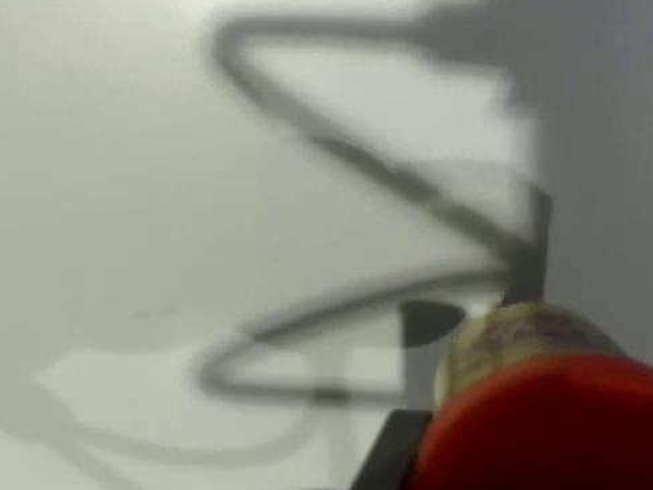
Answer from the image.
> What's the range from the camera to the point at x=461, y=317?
Around 249 millimeters.
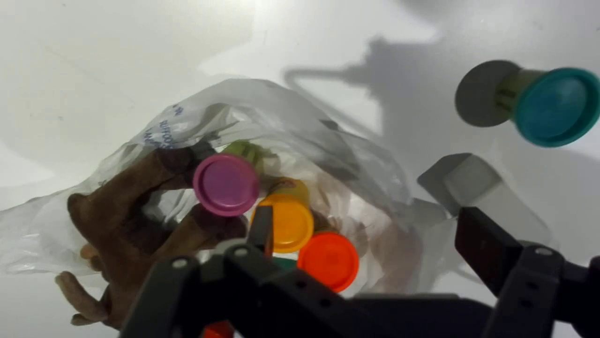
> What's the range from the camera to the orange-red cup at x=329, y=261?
Around 286 millimeters.
